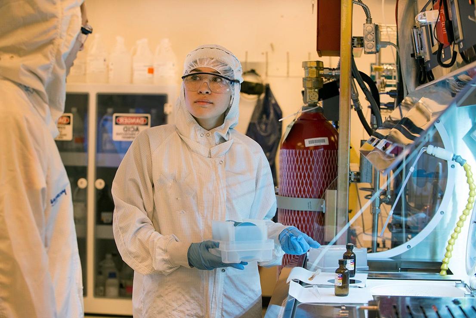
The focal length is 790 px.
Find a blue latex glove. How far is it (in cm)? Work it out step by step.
Pixel: (208, 258)
Edge pixels: (188, 251), (244, 268)
Span in the image = √((244 − 188)² + (268 − 251)²) = 59 px
Physical span ≈ 18.9 cm
Depth = focal length × physical span / span in the image = 790 × 18.9 / 59 = 253.1 cm
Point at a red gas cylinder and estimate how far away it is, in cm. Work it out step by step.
Pixel: (307, 171)
Edge pixels: (296, 260), (316, 108)
Span in the image = √((316 − 296)² + (260 − 108)²) = 153 px
Physical span ≈ 58.5 cm
Depth = focal length × physical span / span in the image = 790 × 58.5 / 153 = 302.1 cm
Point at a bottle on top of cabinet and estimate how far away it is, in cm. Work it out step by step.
Pixel: (97, 62)
Edge pixels: (96, 82), (98, 34)
Span in the image = √((98 − 96)² + (82 − 34)²) = 48 px
Physical span ≈ 26.2 cm
Depth = focal length × physical span / span in the image = 790 × 26.2 / 48 = 431.2 cm
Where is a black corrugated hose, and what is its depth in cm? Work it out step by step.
Pixel: (368, 92)
Edge pixels: (351, 57), (381, 125)
Span in the image = √((381 − 351)² + (125 − 57)²) = 74 px
Physical span ≈ 28.2 cm
Depth = focal length × physical span / span in the image = 790 × 28.2 / 74 = 301.1 cm
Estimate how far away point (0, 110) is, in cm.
206.1
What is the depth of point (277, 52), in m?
4.207
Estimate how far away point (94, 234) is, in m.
4.303
